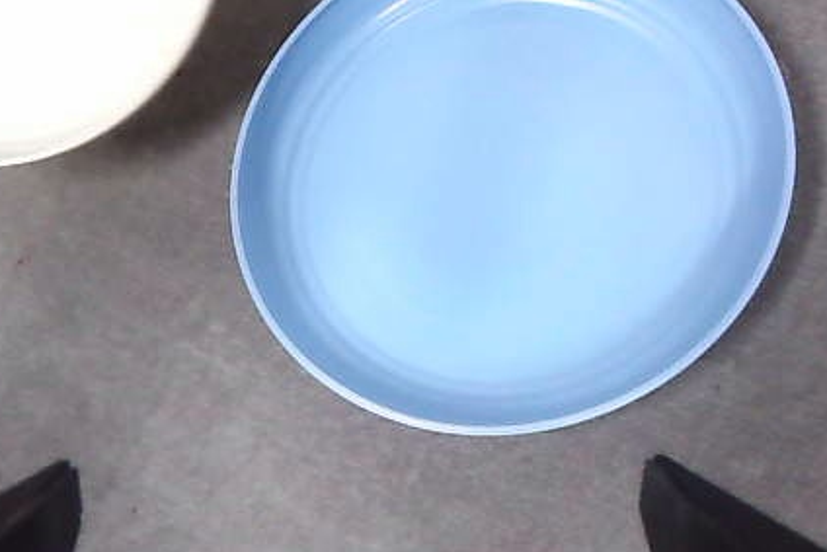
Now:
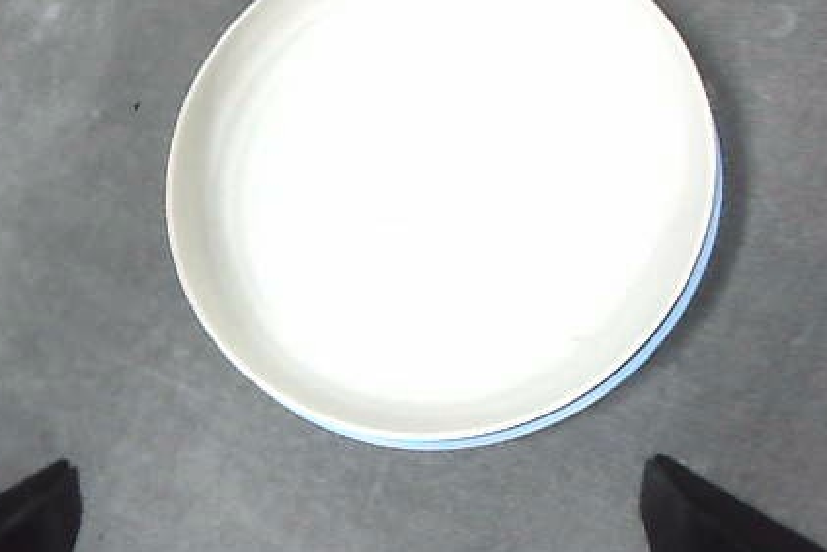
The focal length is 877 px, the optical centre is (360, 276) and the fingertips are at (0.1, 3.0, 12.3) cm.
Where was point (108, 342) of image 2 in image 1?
[144, 313]
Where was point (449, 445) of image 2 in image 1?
[490, 432]
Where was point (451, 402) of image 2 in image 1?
[499, 388]
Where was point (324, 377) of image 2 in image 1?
[364, 358]
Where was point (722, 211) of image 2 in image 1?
[792, 203]
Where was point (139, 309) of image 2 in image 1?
[176, 281]
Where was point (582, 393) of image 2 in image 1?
[630, 387]
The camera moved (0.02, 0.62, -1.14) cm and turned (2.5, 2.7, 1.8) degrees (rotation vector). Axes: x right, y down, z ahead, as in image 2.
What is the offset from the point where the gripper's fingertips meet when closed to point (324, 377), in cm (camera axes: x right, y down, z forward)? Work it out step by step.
Match in image 1: (364, 358)
Lens distortion: small
With the camera's turn undone = (364, 358) rotated by (-2.5, -2.7, -1.8) degrees = (326, 397)
Disparity in y = 397 - 377 = 20 px
Pixels from centre = 397 - 276 = 121 px
Depth = (focal length * move down - pixels from centre * move ahead) / disparity = (877 * 0.62 - 121 * (-1.14)) / 20 = (543.74 - (-137.94)) / 20 = 681.68 / 20 = 34.1 cm
Right of the camera = (x - centre x) * depth / focal length = (324 - 360) * 34.1 / 877 = -1.4 cm
Down from the camera = (y - centre y) * depth / focal length = (377 - 276) * 34.1 / 877 = 3.9 cm
From the fingertips = (right, down, depth) - fingertips = (-1.4, 3.9, 34.1) - (0.1, 3.0, 12.3) = (-1.5, 0.9, 21.8) cm
Would the fingertips close on that exact spot? no
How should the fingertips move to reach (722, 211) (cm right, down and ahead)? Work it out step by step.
Match in image 1: (792, 203)
Lens distortion: small, but there's too little parallax to triangulate reliably
Estimated depth: about 32.7 cm
Right of the camera = (x - centre x) * depth / focal length = (722 - 360) * 32.7 / 877 = 13.5 cm
Down from the camera = (y - centre y) * depth / focal length = (211 - 276) * 32.7 / 877 = -2.4 cm
From the fingertips = (right, down, depth) - fingertips = (13.5, -2.4, 32.7) - (0.1, 3.0, 12.3) = (13.4, -5.4, 20.4) cm
Would the fingertips close on that exact spot? no
